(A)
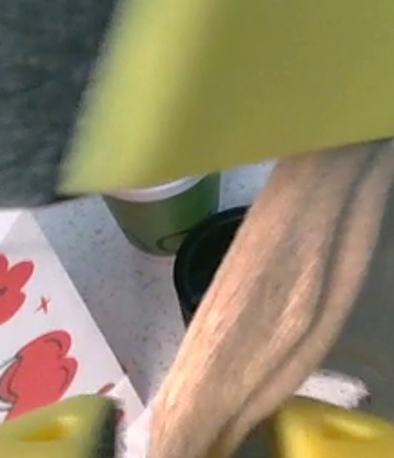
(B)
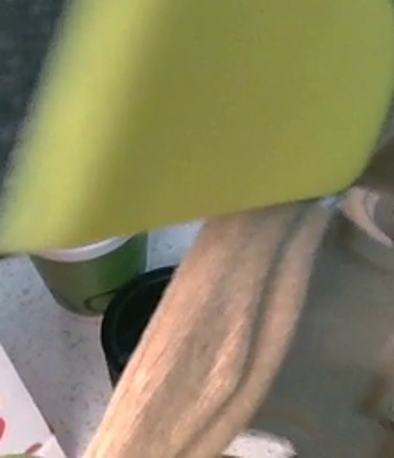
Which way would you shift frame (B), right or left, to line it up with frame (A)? Right.
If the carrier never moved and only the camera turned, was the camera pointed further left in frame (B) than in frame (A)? No.
